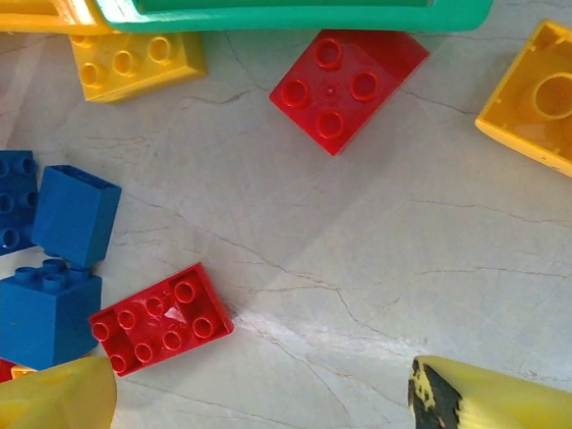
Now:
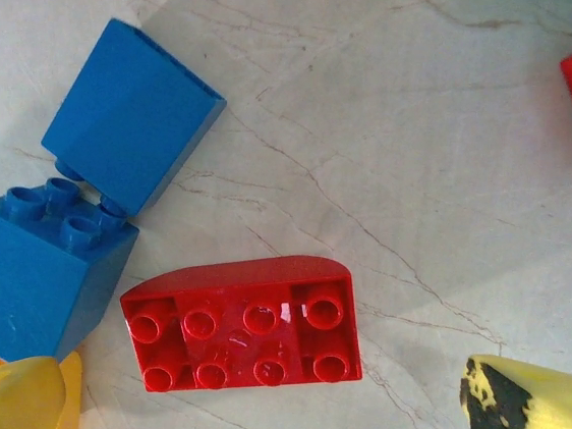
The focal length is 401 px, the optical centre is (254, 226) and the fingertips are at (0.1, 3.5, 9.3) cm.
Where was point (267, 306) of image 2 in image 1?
[156, 296]
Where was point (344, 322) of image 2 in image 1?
[204, 296]
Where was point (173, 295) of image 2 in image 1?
[113, 307]
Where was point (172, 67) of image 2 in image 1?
[76, 181]
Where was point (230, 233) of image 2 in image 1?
[149, 264]
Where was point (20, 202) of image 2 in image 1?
[22, 274]
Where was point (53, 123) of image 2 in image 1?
[33, 230]
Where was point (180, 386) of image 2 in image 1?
[135, 368]
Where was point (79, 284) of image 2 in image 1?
[55, 310]
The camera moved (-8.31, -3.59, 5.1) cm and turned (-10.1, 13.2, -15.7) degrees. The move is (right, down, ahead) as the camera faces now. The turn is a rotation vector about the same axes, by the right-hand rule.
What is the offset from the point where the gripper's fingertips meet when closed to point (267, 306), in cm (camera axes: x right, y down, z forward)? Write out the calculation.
Match in image 1: (156, 296)
Lens distortion: small
Corrected for the turn = (156, 296) rotated by (10.1, -13.2, 15.7) degrees = (46, 184)
Parallax in x = 46 - 267 = -221 px
Pixels from centre = 46 - 254 = -208 px
Depth = (focal length * move right - pixels from centre * move ahead) / parallax = (401 * (-8.31) - (-208) * 5.1) / (-221) = (-3332.31 - (-1060.8)) / (-221) = -2271.51 / (-221) = 10.3 cm
Right of the camera = (x - centre x) * depth / focal length = (267 - 254) * 10.3 / 401 = 0.3 cm
Down from the camera = (y - centre y) * depth / focal length = (306 - 226) * 10.3 / 401 = 2.1 cm
Offset = (right, down, depth) - fingertips = (0.3, 2.1, 10.3) - (0.1, 3.5, 9.3) = (0.2, -1.4, 1.0) cm
Is that point where the fingertips would close? no
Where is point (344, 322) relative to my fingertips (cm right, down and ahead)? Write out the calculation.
Match in image 1: (204, 296)
Lens distortion: small
Corrected for the turn = (204, 296) rotated by (10.1, -13.2, 15.7) degrees = (99, 197)
Parallax in x = 99 - 344 = -245 px
Pixels from centre = 99 - 254 = -155 px
Depth = (focal length * move right - pixels from centre * move ahead) / parallax = (401 * (-8.31) - (-155) * 5.1) / (-245) = (-3332.31 - (-790.5)) / (-245) = -2541.81 / (-245) = 10.4 cm
Right of the camera = (x - centre x) * depth / focal length = (344 - 254) * 10.4 / 401 = 2.3 cm
Down from the camera = (y - centre y) * depth / focal length = (322 - 226) * 10.4 / 401 = 2.5 cm
Offset = (right, down, depth) - fingertips = (2.3, 2.5, 10.4) - (0.1, 3.5, 9.3) = (2.2, -1.0, 1.1) cm
Is that point where the fingertips would close? maybe
